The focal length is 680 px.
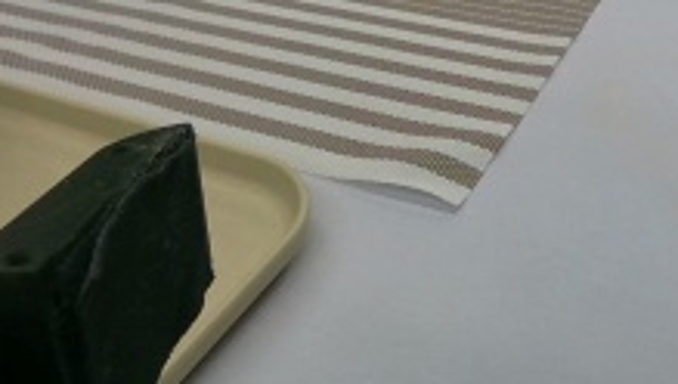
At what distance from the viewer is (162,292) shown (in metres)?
0.09

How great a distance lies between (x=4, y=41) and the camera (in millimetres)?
365

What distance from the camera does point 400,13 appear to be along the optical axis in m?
0.36

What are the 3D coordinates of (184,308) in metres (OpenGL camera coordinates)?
(-0.021, -0.016, -0.096)

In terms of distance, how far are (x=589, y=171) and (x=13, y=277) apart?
0.21m

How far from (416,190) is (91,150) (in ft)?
0.41

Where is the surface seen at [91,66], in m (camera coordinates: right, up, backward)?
(-0.115, 0.060, -0.335)

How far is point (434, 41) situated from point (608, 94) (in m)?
0.09

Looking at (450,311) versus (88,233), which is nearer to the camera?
(88,233)

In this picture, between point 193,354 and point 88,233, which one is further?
point 193,354

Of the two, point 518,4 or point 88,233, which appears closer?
point 88,233

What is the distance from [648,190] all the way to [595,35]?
0.13 metres

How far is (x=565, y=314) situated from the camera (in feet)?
0.61

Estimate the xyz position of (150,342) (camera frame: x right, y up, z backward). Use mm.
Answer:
(-23, -18, -87)

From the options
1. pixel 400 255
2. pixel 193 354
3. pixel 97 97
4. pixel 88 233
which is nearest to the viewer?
pixel 88 233

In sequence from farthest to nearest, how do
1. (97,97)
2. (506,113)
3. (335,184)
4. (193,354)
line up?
(97,97), (506,113), (335,184), (193,354)

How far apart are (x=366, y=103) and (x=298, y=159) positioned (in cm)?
4.8

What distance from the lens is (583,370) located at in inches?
6.72

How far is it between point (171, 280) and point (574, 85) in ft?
0.80

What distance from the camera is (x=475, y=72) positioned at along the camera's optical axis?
0.999 ft

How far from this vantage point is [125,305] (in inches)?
3.19

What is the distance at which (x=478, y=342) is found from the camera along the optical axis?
0.18m

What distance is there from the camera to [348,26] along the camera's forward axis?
356 mm
